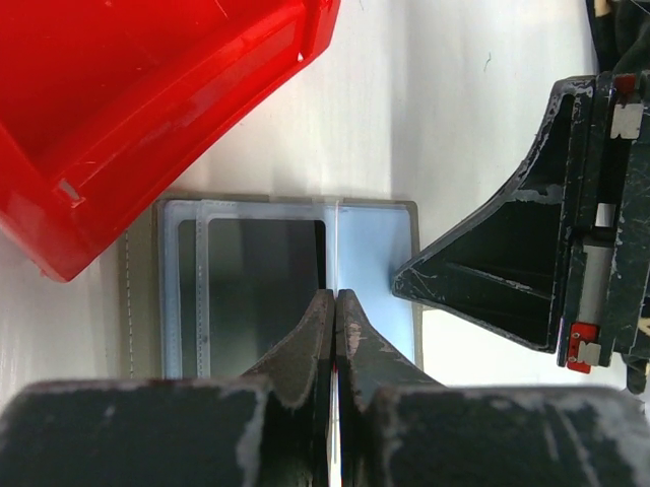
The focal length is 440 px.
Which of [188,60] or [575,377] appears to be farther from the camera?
[575,377]

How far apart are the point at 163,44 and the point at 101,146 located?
0.070m

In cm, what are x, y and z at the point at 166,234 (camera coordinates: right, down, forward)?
(-5.5, -0.3, 15.3)

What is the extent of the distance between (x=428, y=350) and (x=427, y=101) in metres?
0.146

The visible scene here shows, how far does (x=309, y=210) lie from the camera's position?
19.4cm

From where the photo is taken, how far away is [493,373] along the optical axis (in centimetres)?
30.5

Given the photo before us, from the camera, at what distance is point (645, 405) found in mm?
607

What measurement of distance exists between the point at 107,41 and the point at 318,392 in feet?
0.426

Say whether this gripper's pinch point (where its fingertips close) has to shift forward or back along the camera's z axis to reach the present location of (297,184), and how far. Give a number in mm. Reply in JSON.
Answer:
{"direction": "forward", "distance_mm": 42}

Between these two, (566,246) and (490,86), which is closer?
(566,246)

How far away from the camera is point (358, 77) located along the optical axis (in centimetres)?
21.6

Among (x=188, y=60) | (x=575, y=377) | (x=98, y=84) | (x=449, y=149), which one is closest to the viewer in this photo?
(x=188, y=60)

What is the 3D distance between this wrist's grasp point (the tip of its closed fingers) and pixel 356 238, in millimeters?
66

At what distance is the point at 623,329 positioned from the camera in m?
0.138

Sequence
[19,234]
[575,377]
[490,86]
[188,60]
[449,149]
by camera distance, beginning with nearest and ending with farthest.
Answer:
[19,234] → [188,60] → [449,149] → [490,86] → [575,377]

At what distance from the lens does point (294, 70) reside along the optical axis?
0.496 ft

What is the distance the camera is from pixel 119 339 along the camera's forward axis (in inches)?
5.65

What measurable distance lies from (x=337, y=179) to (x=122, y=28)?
10.4 cm

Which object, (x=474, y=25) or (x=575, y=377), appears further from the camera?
(x=575, y=377)

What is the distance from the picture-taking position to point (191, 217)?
0.524 feet

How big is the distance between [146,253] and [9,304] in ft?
0.131

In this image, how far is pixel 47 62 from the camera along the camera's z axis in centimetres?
12.9

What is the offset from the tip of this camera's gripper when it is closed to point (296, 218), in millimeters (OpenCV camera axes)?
(-16, -30, 39)

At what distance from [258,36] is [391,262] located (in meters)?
0.133

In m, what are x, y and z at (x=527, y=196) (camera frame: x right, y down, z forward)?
(0.075, -0.017, 0.158)

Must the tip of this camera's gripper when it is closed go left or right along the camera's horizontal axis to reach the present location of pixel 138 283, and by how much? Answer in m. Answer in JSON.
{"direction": "left", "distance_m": 0.066}

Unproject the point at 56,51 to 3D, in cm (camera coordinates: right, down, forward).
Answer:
(-7.8, -5.6, 13.0)
